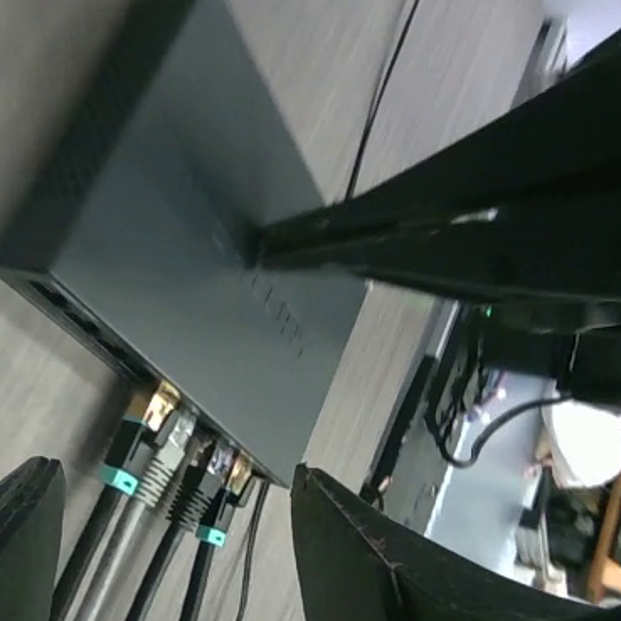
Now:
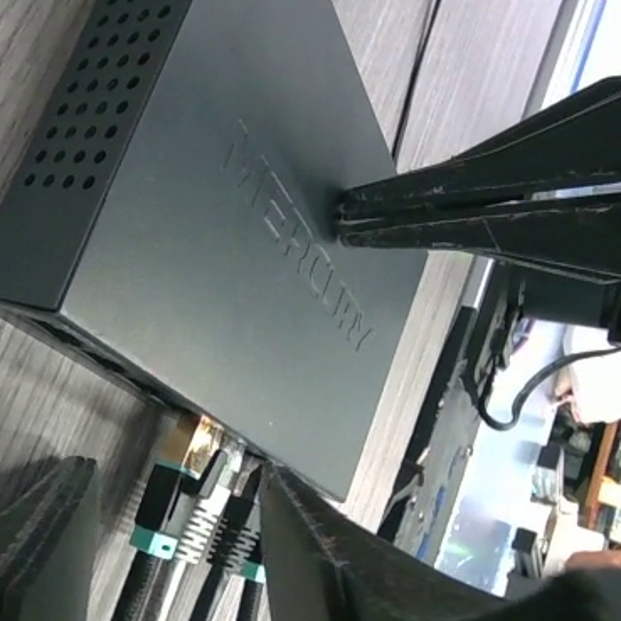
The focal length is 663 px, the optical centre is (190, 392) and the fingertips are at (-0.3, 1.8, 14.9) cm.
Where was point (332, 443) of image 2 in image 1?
[278, 436]
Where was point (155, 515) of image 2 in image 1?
[119, 455]
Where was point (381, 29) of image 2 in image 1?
[329, 108]
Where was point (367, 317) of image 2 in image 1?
[307, 330]
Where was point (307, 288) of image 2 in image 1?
[250, 295]
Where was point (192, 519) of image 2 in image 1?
[151, 467]
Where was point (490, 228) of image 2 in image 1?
[360, 250]
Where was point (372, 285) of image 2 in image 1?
[312, 304]
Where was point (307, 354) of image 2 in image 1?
[250, 348]
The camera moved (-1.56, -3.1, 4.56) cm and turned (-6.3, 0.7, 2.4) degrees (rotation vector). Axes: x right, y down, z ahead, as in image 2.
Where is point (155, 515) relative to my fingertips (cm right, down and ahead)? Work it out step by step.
In image 1: (119, 455)
Lens distortion: small
With the camera's turn undone = (119, 455) rotated by (6.3, -0.7, -2.4) degrees = (112, 385)
Parallax in y = 385 - 515 = -130 px
Pixels from centre = 385 - 392 = -7 px
Depth = (focal length × move down - pixels from centre × move ahead) / parallax = (663 × (-3.1) - (-7) × 4.56) / (-130) = (-2055.3 - (-31.92)) / (-130) = -2023.38 / (-130) = 15.6 cm
Right of the camera = (x - centre x) × depth / focal length = (155 - 190) × 15.6 / 663 = -0.8 cm
Down from the camera = (y - centre y) × depth / focal length = (515 - 392) × 15.6 / 663 = 2.9 cm
From the fingertips = (right, down, depth) - fingertips = (-0.8, 2.9, 15.6) - (-0.3, 1.8, 14.9) = (-0.5, 1.1, 0.7) cm
Would the fingertips close on that exact spot? maybe
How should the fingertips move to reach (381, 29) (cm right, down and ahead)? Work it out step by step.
In image 1: (329, 108)
Lens distortion: small
With the camera's turn undone = (329, 108) rotated by (6.3, -0.7, -2.4) degrees = (314, 12)
Parallax in x = 314 - 381 = -67 px
Pixels from centre = 314 - 190 = 124 px
Depth = (focal length × move right - pixels from centre × move ahead) / parallax = (663 × (-1.56) - 124 × 4.56) / (-67) = (-1034.28 - 565.44) / (-67) = -1599.72 / (-67) = 23.9 cm
Right of the camera ≈ 7.0 cm
Down from the camera ≈ -13.2 cm
From the fingertips = (right, down, depth) - fingertips = (7.0, -13.2, 23.9) - (-0.3, 1.8, 14.9) = (7.3, -15.0, 9.0) cm
Would the fingertips close on that exact spot? no
